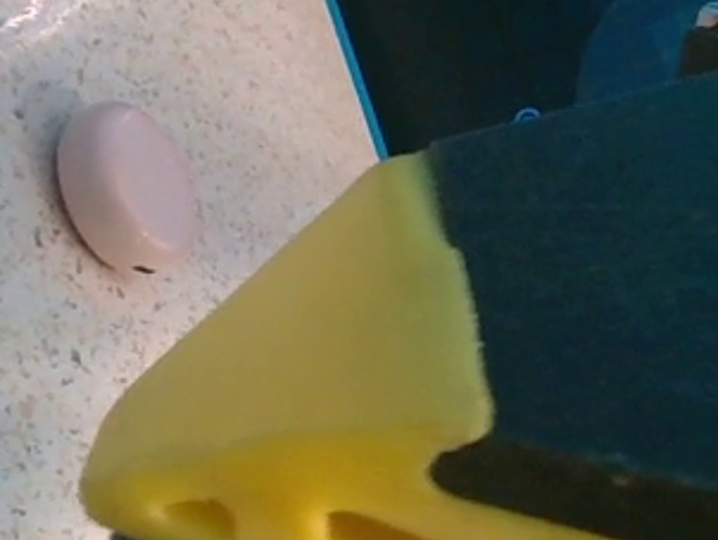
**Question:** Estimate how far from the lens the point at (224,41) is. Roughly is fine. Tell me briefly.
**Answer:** The camera is 42 cm from the point at (224,41).

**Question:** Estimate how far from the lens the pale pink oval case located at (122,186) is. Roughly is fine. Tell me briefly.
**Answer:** The camera is 24 cm from the pale pink oval case located at (122,186).

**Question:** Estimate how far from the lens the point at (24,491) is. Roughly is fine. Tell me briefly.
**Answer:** The camera is 19 cm from the point at (24,491).

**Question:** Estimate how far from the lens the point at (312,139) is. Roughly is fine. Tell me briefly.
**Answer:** The camera is 49 cm from the point at (312,139).

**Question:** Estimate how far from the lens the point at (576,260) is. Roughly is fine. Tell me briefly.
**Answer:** The camera is 6 cm from the point at (576,260).

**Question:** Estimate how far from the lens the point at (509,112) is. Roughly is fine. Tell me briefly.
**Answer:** The camera is 67 cm from the point at (509,112).

